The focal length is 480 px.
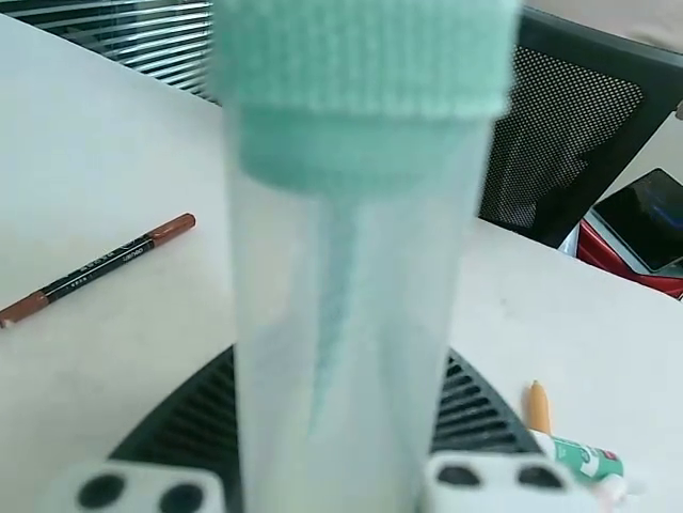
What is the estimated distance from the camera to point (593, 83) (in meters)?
0.47

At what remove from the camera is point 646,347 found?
0.33m

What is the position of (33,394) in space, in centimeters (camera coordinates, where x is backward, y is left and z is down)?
(-21.4, 14.1, 6.1)

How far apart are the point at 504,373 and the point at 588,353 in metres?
0.07

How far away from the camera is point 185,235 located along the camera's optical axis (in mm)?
301

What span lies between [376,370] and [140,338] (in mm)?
205

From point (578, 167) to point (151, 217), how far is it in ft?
1.53

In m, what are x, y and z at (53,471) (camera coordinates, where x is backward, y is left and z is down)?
(-0.195, 0.121, 0.087)

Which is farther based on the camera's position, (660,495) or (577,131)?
(577,131)

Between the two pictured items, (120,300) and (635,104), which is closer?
(120,300)

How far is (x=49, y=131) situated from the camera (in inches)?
13.26

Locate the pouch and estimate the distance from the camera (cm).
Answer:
[342, 322], 7.3 cm

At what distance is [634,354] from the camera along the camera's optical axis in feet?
1.06

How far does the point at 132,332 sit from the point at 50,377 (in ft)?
0.13

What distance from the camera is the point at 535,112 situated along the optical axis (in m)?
0.51

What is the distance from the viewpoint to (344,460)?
0.262 ft

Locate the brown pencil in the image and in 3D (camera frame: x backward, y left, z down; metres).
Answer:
(97, 270), at (-0.261, 0.137, 0.008)

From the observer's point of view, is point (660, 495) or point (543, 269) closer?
point (660, 495)

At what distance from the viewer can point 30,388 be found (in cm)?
21.5
